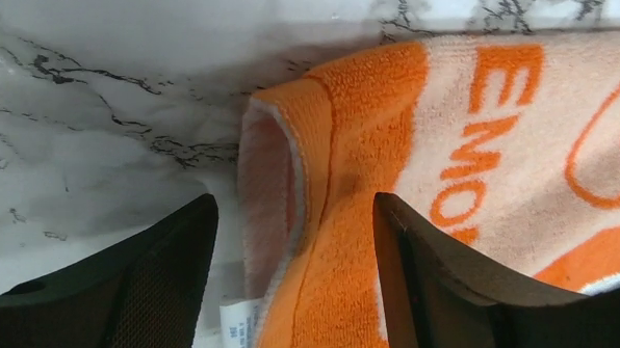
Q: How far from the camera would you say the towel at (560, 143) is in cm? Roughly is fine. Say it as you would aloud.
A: nineteen centimetres
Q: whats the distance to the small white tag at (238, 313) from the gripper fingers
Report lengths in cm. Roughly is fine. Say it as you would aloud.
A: six centimetres
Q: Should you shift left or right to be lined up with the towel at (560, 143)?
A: right
